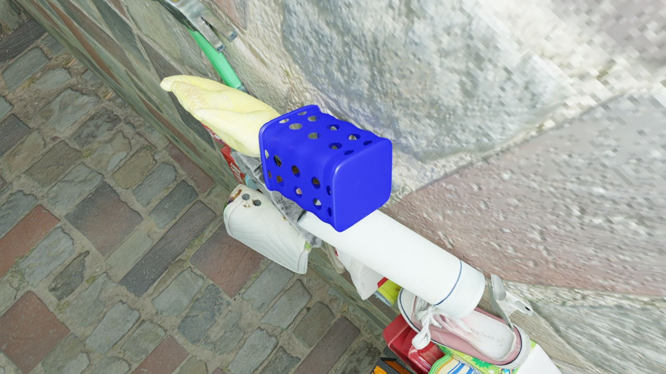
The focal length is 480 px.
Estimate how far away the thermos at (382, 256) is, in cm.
57.2
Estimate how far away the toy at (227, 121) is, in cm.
56.4
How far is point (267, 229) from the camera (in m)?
0.935
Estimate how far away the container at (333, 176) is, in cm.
49.3
